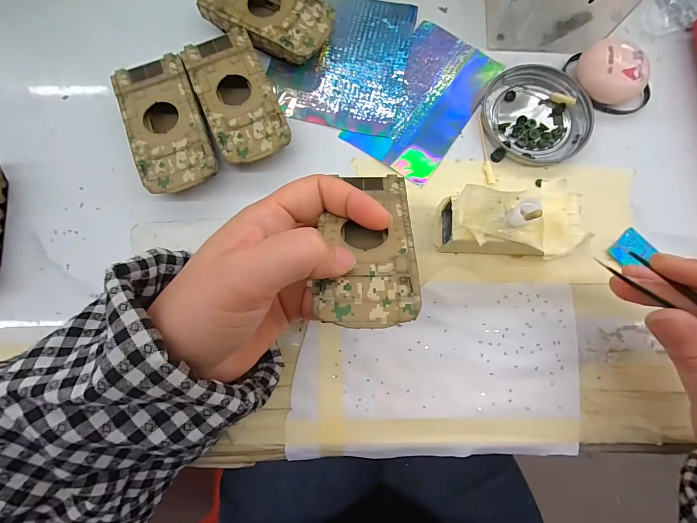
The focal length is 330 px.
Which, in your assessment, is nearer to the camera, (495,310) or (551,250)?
(551,250)

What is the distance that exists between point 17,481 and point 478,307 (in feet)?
0.816

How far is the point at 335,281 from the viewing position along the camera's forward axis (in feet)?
0.508

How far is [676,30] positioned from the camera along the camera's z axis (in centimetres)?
26.3

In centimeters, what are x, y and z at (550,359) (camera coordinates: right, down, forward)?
(13.3, 6.4, 21.9)

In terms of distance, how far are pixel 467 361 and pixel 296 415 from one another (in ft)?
0.382

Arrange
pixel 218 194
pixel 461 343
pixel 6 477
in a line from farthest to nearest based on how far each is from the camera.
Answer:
pixel 218 194 → pixel 461 343 → pixel 6 477

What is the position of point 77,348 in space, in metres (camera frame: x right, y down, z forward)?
(-0.113, 0.036, 0.138)

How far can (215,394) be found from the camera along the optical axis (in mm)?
132

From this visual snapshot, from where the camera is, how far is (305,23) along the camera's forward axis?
0.801 ft

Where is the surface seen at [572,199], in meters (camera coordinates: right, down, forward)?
(0.140, -0.039, 0.208)

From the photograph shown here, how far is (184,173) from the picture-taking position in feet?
0.728

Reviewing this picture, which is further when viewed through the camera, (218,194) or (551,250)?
(218,194)

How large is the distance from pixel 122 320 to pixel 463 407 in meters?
0.194

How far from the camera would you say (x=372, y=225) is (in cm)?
16.6

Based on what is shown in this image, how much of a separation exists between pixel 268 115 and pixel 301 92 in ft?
0.152

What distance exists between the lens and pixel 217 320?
0.412 ft

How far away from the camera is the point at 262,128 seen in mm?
228

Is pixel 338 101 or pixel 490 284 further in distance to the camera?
pixel 338 101

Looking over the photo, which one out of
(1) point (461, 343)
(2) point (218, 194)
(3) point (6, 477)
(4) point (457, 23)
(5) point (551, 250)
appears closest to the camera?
(3) point (6, 477)

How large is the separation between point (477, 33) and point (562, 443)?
30.5cm

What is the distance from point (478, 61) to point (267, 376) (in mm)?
275

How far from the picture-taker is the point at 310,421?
0.687ft
